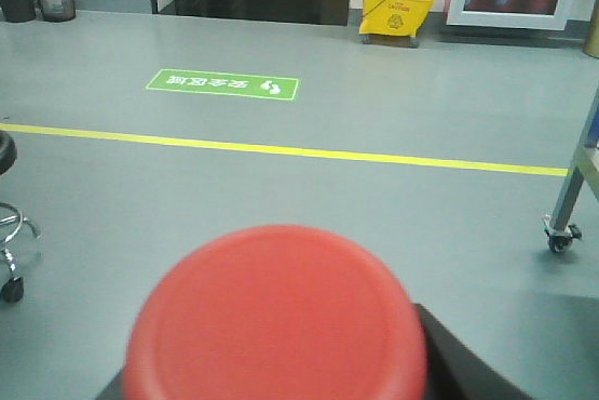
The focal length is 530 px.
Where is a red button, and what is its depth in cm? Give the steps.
Pixel: (275, 363)
Edge pixels: (128, 351), (424, 351)
Size in the image = 424 − 128 = 296 px
Real size ≈ 4.4 cm
Distance from the camera = focal length × real size / size in the image = 530 × 4.4 / 296 = 7.9 cm
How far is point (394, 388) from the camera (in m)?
0.073
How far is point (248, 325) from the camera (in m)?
0.082
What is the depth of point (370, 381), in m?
0.074
